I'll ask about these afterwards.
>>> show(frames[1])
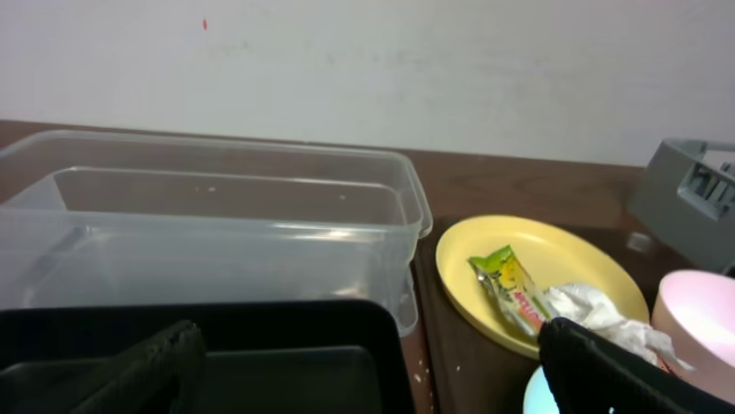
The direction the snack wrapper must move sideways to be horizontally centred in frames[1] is left.
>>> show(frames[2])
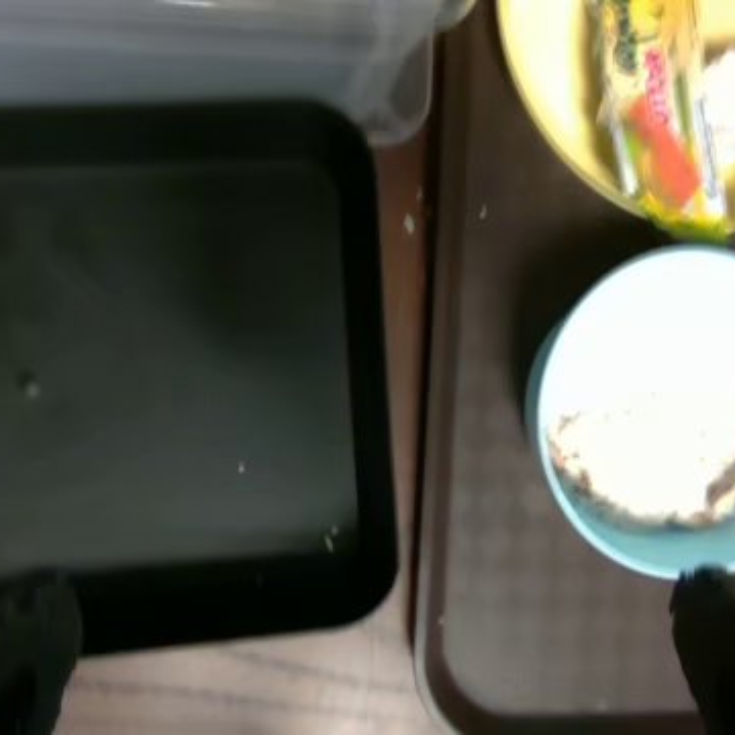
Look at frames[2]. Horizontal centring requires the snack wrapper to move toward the left.
